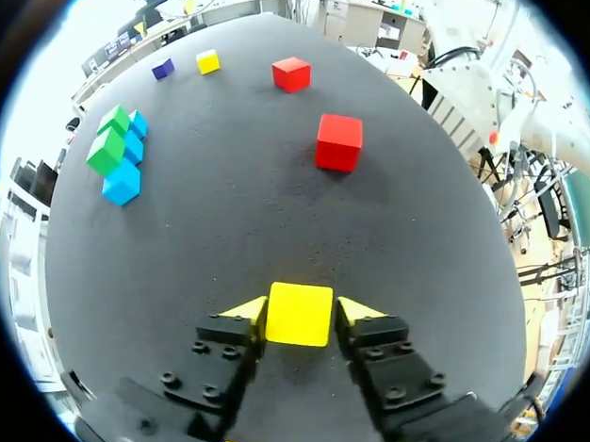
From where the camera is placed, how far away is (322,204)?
14.0 centimetres

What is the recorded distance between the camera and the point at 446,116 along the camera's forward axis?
35.1 centimetres

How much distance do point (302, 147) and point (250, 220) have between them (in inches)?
2.91

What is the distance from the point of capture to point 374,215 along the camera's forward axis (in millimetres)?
136

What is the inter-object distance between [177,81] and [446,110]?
59.8 centimetres

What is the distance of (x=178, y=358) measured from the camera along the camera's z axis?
0.334 ft

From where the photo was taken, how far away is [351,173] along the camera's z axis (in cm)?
14.8

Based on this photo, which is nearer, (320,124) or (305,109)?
(320,124)

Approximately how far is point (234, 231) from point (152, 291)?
3.40 inches

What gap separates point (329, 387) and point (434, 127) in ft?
0.90

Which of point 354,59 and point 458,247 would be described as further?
point 354,59

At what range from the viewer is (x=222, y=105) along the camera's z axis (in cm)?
18.4

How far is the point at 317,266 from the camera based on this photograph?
125 mm

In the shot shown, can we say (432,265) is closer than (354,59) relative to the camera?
Yes

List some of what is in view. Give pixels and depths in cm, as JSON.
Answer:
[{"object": "gripped yellow cube", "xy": [300, 314], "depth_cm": 8.8}]

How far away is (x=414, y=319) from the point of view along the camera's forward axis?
10.9 cm

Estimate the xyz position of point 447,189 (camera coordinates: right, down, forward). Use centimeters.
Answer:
(14.1, -3.0, 14.3)

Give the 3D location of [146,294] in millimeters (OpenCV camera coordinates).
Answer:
(-120, 58, 118)
